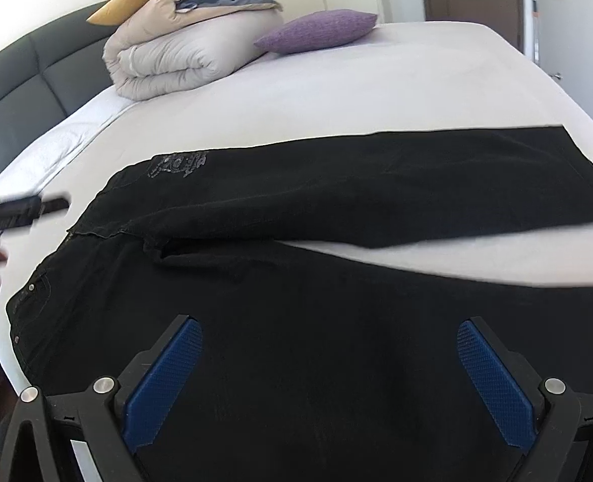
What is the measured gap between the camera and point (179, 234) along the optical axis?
1.204 feet

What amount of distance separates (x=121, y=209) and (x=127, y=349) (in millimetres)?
280

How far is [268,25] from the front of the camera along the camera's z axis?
1045 mm

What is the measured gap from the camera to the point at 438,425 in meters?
0.163

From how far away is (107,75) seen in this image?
128.5 centimetres

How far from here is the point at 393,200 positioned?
307 mm

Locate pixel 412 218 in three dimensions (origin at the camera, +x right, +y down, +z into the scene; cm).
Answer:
(11.4, -2.2, 29.3)

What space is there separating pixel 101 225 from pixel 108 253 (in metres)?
0.102

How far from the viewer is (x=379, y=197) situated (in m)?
0.313

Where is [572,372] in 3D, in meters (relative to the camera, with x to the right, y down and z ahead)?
(0.192, 0.099, 0.143)

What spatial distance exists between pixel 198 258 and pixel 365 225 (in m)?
0.185

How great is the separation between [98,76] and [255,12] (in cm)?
92.2

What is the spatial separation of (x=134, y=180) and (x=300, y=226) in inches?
14.94

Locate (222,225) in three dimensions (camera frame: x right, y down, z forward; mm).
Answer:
(-86, -17, 354)

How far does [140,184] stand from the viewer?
50.7 cm

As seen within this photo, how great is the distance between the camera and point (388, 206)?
0.308m

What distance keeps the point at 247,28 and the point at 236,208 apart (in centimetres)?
100.0

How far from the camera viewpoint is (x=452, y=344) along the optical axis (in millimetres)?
198

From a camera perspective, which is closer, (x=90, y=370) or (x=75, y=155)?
(x=90, y=370)
